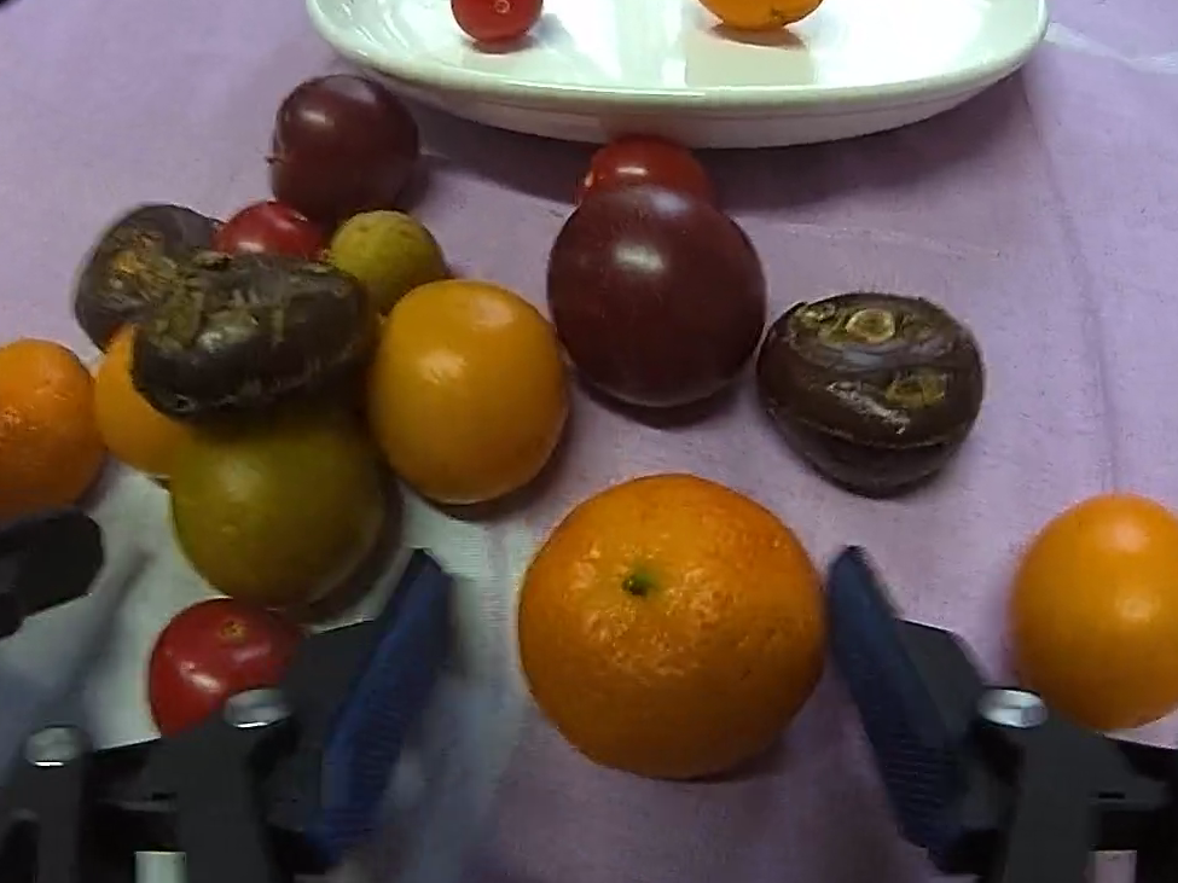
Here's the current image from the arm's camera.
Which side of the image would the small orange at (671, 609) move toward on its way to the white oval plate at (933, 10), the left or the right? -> right
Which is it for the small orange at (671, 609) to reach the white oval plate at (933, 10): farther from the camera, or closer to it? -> farther
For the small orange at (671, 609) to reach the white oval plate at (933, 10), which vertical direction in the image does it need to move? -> up
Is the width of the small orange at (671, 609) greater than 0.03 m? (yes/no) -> Yes.
